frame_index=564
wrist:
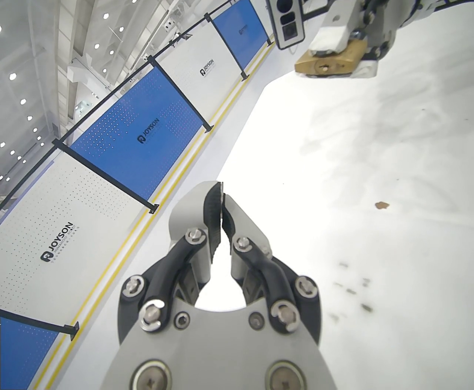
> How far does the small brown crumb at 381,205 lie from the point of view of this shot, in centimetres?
20.9 cm
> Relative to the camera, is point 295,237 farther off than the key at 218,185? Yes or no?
yes
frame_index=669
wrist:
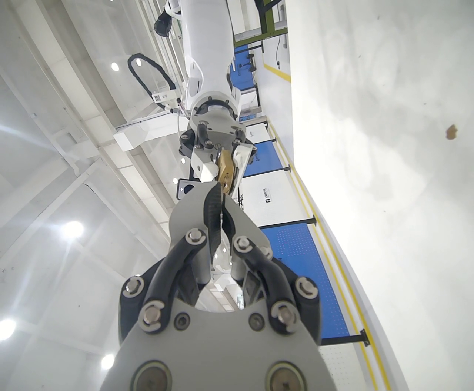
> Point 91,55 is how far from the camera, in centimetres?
348.5 cm
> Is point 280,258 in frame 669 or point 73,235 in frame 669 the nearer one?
point 280,258 in frame 669
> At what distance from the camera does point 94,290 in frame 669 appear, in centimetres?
296.3 cm
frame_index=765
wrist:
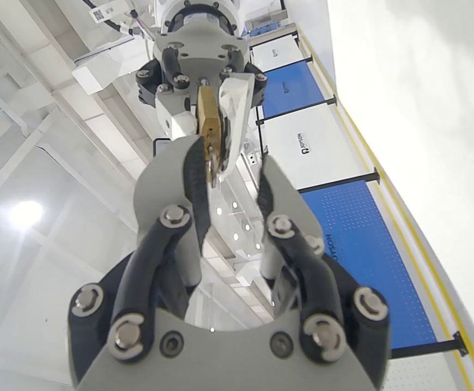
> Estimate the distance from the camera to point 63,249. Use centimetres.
335.5 cm
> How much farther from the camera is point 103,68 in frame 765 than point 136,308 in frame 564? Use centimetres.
351.6 cm
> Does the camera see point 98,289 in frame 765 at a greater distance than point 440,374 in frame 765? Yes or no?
no
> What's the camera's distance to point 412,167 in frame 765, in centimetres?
39.2 cm
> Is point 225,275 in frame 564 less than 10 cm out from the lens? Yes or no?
no
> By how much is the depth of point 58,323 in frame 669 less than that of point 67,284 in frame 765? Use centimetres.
99.6 cm
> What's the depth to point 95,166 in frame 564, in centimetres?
171.8 cm
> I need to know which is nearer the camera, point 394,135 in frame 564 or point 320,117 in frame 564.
point 394,135 in frame 564
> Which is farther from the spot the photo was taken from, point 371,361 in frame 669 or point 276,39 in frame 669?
point 276,39 in frame 669
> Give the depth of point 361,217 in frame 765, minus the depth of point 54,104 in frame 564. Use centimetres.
-162.8 cm
